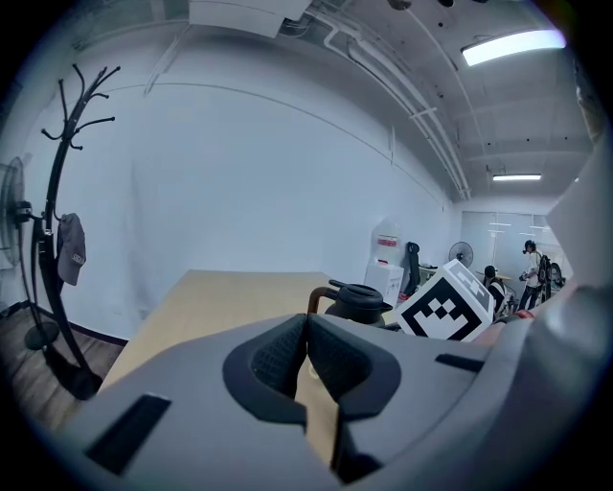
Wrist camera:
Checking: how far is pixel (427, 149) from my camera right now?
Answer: 92.2 inches
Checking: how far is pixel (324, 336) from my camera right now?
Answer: 3.4 inches
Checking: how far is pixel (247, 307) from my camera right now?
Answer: 22.1 inches
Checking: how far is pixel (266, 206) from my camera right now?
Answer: 41.5 inches
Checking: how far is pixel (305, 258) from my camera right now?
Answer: 48.5 inches
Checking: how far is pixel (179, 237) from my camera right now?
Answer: 31.4 inches
